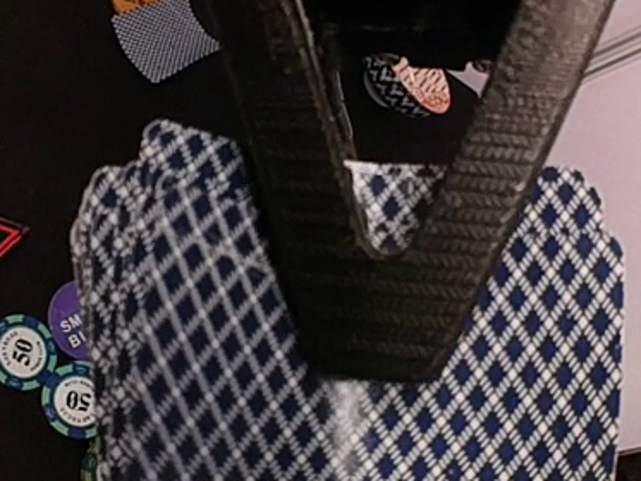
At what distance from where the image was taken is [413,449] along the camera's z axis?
59 millimetres

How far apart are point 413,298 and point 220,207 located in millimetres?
23

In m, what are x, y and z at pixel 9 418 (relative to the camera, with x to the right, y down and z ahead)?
(-0.156, 0.086, 0.254)

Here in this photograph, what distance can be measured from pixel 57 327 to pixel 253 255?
26.7 cm

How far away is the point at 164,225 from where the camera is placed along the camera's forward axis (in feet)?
0.200

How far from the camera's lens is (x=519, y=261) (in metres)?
0.064

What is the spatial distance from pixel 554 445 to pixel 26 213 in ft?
1.015

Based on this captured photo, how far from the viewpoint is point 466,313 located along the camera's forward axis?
0.200 feet

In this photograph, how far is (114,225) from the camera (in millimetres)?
62

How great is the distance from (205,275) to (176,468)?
2.0 centimetres

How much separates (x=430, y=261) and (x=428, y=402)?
1.5cm

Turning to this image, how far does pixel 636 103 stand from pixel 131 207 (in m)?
0.807

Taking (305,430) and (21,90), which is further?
(21,90)

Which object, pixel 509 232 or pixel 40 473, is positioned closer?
pixel 509 232

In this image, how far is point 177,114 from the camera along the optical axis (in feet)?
1.329

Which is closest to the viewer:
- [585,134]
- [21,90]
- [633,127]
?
[21,90]

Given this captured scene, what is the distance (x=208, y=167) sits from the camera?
0.210 feet

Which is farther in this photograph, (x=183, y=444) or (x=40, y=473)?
(x=40, y=473)

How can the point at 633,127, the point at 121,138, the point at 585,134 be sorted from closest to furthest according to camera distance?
1. the point at 121,138
2. the point at 633,127
3. the point at 585,134

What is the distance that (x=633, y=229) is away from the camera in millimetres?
661

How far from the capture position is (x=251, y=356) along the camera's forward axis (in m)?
0.061

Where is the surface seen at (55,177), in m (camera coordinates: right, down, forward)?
(-0.156, -0.038, 0.320)

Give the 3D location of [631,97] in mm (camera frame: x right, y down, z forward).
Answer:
(426, -204, 715)
